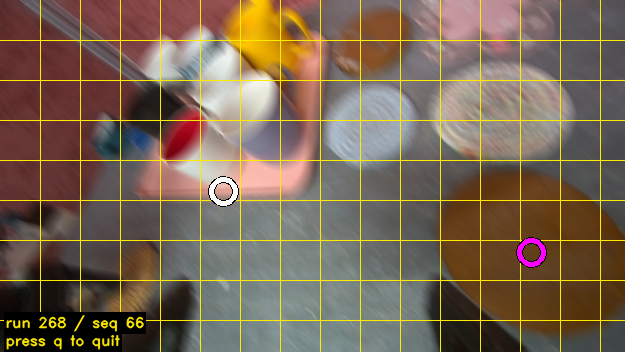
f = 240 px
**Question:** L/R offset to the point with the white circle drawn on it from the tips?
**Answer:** From here, 12.2cm to the left.

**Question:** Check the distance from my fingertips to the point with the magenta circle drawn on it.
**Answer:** 19.0cm, roughly.

